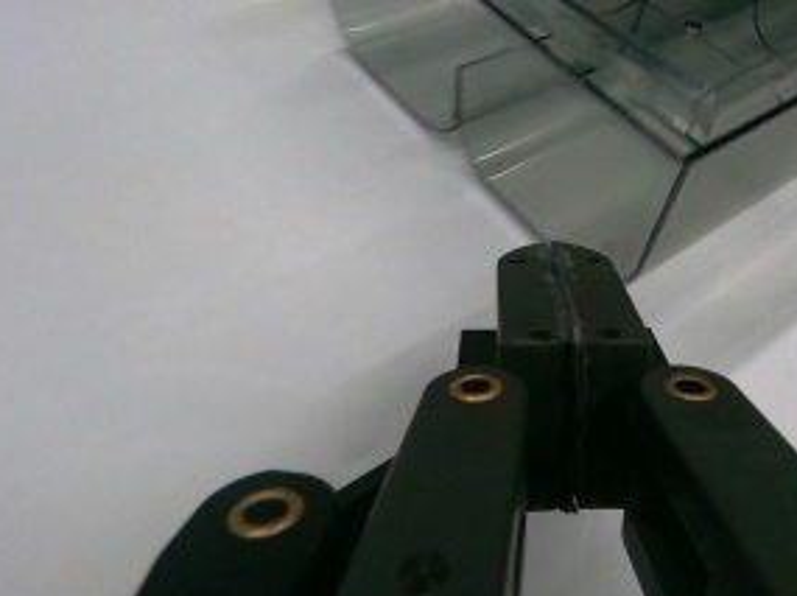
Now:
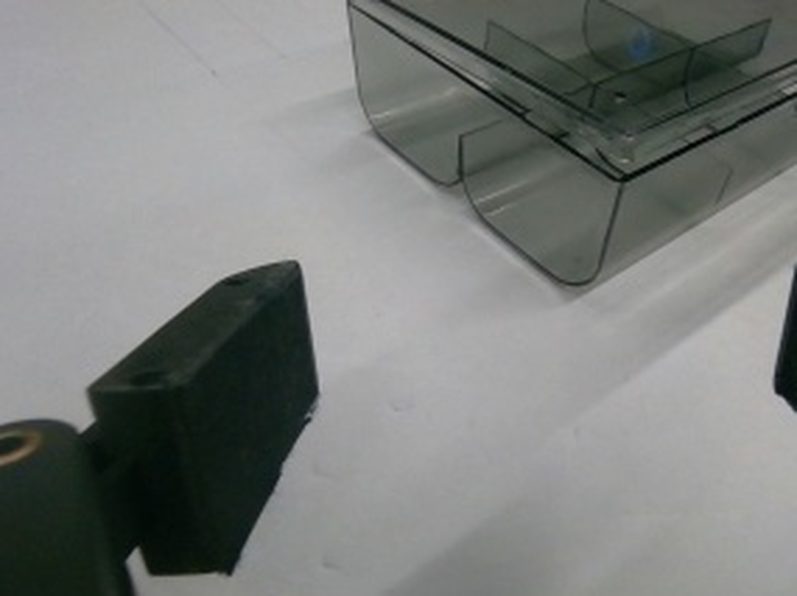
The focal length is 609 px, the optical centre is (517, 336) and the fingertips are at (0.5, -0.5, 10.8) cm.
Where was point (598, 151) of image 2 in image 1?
[633, 94]
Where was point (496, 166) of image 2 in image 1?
[502, 110]
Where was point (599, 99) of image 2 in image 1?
[648, 20]
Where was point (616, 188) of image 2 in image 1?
[679, 166]
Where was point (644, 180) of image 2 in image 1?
[719, 154]
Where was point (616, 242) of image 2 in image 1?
[668, 232]
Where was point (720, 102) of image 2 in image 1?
out of view
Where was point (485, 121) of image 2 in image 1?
[490, 47]
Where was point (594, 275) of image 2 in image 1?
[635, 271]
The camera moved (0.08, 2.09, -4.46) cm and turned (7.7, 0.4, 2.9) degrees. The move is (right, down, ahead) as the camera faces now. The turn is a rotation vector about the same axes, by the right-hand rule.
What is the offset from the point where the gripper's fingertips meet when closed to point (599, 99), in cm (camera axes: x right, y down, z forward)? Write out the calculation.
In image 1: (648, 20)
Lens distortion: small
Without the rotation = (648, 20) rotated by (-7.7, -0.4, -2.9) degrees = (623, 112)
Parallax in x = 623 − 599 = 24 px
Pixels from centre = 623 − 517 = 106 px
Depth = (focal length × move right − pixels from centre × move ahead) / parallax = (609 × 0.08 − 106 × (-4.46)) / 24 = (48.72 − (-472.76)) / 24 = 521.48 / 24 = 21.7 cm
Right of the camera = (x − centre x) × depth / focal length = (599 − 517) × 21.7 / 609 = 2.9 cm
Down from the camera = (y − centre y) × depth / focal length = (99 − 336) × 21.7 / 609 = -8.4 cm
From the fingertips = (right, down, depth) − fingertips = (2.9, -8.4, 21.7) − (0.5, -0.5, 10.8) = (2.4, -7.9, 10.9) cm
Between the fingers? no
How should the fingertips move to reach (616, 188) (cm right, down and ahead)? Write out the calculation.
In image 1: (679, 166)
Lens distortion: small
Without the rotation = (679, 166) rotated by (-7.7, -0.4, -2.9) degrees = (663, 244)
Parallax in y = 244 − 188 = 56 px
Pixels from centre = 244 − 336 = -92 px
Depth = (focal length × move down − pixels from centre × move ahead) / parallax = (609 × 2.09 − (-92) × (-4.46)) / 56 = (1272.81 − 410.32) / 56 = 862.49 / 56 = 15.4 cm
Right of the camera = (x − centre x) × depth / focal length = (616 − 517) × 15.4 / 609 = 2.5 cm
Down from the camera = (y − centre y) × depth / focal length = (188 − 336) × 15.4 / 609 = -3.7 cm
From the fingertips = (right, down, depth) − fingertips = (2.5, -3.7, 15.4) − (0.5, -0.5, 10.8) = (2.0, -3.2, 4.6) cm
Between the fingers? no
